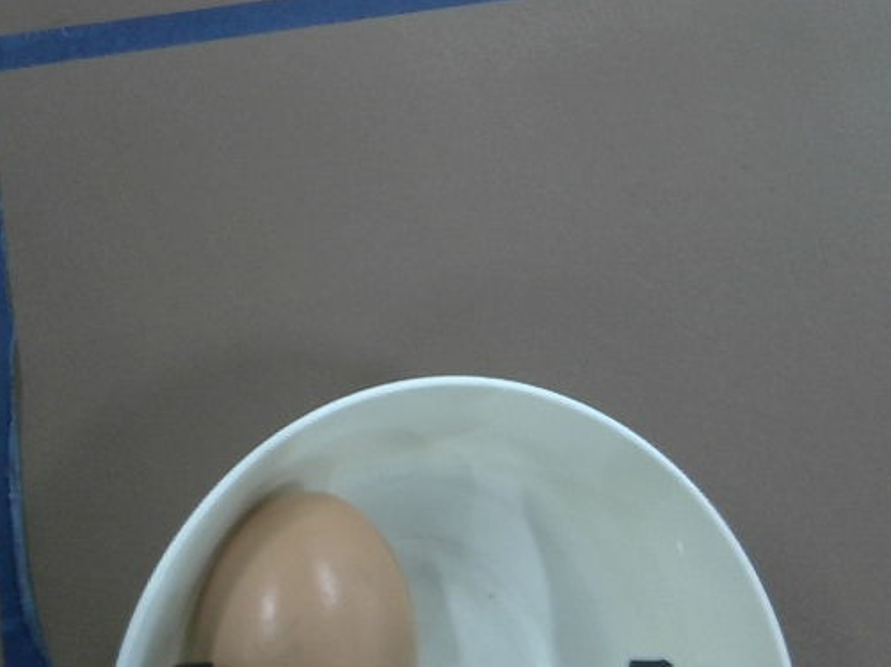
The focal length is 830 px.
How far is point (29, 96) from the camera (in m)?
0.21
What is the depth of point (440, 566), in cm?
19.0
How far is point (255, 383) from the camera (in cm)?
20.0
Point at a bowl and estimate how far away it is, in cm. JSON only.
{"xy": [504, 406], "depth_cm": 17.1}
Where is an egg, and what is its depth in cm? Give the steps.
Pixel: (308, 580)
Endpoints: (207, 577), (404, 577)
Span in the image = 404 - 207 = 197 px
True span ≈ 3.8 cm
Distance = focal length × true span / span in the image = 830 × 3.8 / 197 = 16.0 cm
